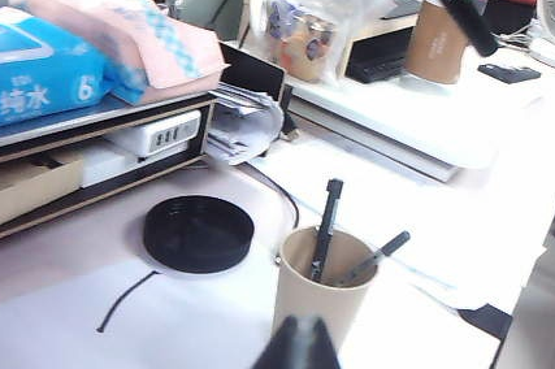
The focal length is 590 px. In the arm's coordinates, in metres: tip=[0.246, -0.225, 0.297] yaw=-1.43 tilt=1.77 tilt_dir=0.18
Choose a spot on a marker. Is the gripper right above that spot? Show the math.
Marker: at (355, 273)
Going straight down, the gripper lands: below the picture
Error right in the picture ~ 0.042 m
Error up in the picture ~ 0.307 m
Picture right, in the arm's axes = (cos(yaw), sin(yaw)) = (cos(-1.43), sin(-1.43)) = (0.140, -0.990)
Picture up, in the arm's axes = (-sin(yaw), cos(yaw)) = (0.990, 0.140)
Move = error right * picture right + error up * picture up = 0.042 * (0.140, -0.990) + 0.307 * (0.990, 0.140) = (0.310, 0.001) m
Target = tip + move = (0.246, -0.225) + (0.310, 0.001) = (0.556, -0.224) m
Distance to move = sqrt(0.310**2 + 0.001**2) = 0.310 m
Lined up (within 0.02 m)? 0.310 >= 0.02, so no
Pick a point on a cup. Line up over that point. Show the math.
Cup: at (299, 296)
Going straight down, the gripper lands: below the picture
Error right in the picture ~ 0.004 m
Error up in the picture ~ 0.267 m
Picture right, in the arm's axes = (cos(yaw), sin(yaw)) = (cos(-1.43), sin(-1.43)) = (0.140, -0.990)
Picture up, in the arm's axes = (-sin(yaw), cos(yaw)) = (0.990, 0.140)
Move = error right * picture right + error up * picture up = 0.004 * (0.140, -0.990) + 0.267 * (0.990, 0.140) = (0.265, 0.033) m
Target = tip + move = (0.246, -0.225) + (0.265, 0.033) = (0.511, -0.192) m
Distance to move = sqrt(0.265**2 + 0.033**2) = 0.267 m
Lined up before moving (within 0.02 m)? 0.267 >= 0.02, so no
